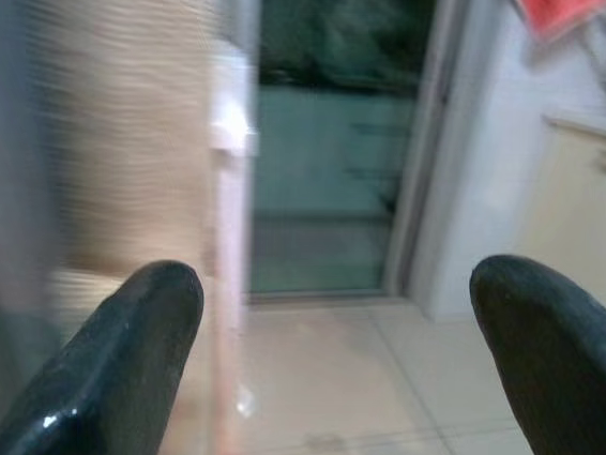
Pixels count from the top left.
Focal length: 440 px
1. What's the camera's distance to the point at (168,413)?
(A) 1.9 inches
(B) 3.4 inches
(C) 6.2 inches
(B) 3.4 inches
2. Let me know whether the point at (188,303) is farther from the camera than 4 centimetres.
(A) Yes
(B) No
(A) Yes
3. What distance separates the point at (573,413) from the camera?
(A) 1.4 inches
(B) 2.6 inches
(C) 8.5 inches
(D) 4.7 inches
(B) 2.6 inches
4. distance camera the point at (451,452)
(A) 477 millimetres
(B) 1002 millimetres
(B) 1002 millimetres
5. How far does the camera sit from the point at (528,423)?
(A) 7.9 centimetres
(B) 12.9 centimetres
(A) 7.9 centimetres
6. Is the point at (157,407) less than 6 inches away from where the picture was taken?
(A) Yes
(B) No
(A) Yes
